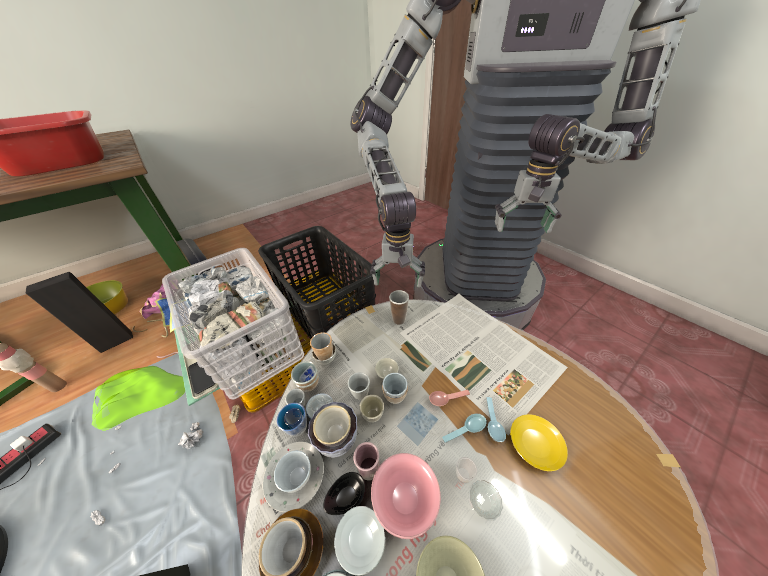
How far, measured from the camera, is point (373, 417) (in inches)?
25.22

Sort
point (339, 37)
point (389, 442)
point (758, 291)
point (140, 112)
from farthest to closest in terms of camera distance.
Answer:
point (339, 37), point (140, 112), point (758, 291), point (389, 442)

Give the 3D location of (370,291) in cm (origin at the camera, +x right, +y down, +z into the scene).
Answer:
(-5.0, 1.3, 99.9)

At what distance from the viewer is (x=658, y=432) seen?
3.184 feet

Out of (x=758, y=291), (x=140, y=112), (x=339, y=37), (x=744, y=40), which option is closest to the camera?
(x=744, y=40)

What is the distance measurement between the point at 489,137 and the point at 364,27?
82.97 inches

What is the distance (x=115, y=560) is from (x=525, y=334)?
1361 mm

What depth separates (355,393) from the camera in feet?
2.25

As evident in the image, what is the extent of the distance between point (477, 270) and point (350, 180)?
2.02m

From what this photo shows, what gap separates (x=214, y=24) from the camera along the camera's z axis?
1.58 m

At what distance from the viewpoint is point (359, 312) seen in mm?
962

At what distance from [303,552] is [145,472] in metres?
0.84

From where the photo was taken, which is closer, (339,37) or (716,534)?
(716,534)

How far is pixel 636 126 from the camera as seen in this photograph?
74.5 cm

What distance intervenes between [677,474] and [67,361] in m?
2.23

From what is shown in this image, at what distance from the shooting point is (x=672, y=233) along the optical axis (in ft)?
4.12

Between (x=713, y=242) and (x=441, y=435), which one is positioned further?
(x=713, y=242)

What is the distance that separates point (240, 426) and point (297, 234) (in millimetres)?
789

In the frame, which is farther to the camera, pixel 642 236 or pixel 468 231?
pixel 642 236

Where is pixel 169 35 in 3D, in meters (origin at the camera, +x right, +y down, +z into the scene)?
(-1.185, -1.395, 1.500)

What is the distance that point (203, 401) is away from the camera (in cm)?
111.0

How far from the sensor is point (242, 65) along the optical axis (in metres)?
1.75

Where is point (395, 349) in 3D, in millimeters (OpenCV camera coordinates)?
(36, 191, 841)
